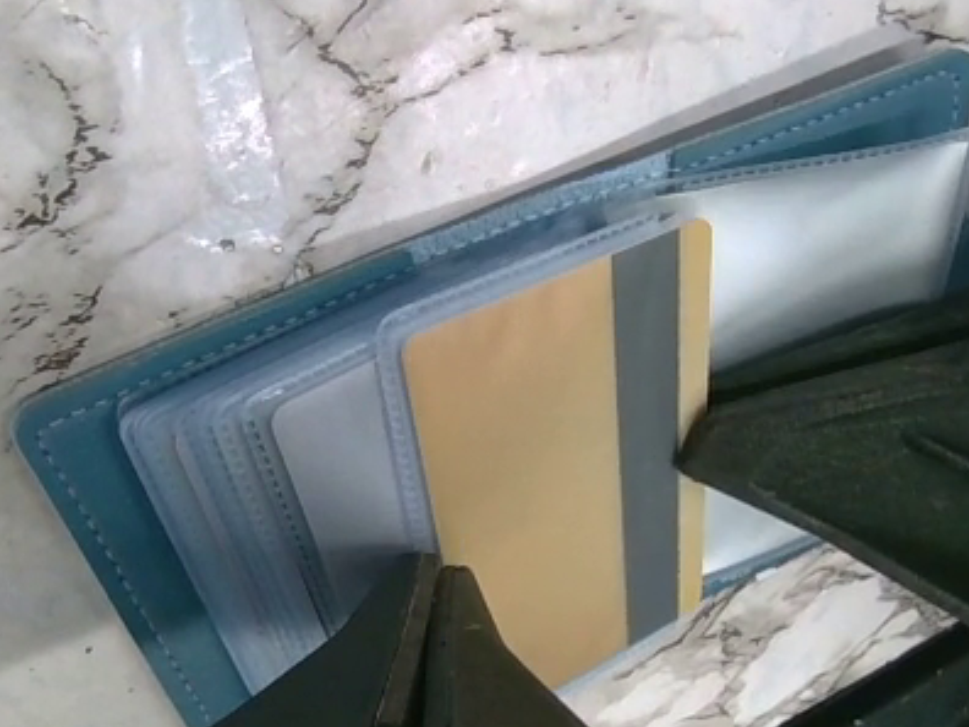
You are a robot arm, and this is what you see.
[request] sideways offset the card at (534, 456) vs gripper
[reply] right by 1.7 centimeters
[request] Distance the end effector must still advance to come level with the card at (534, 456)?
[reply] 1.6 centimeters
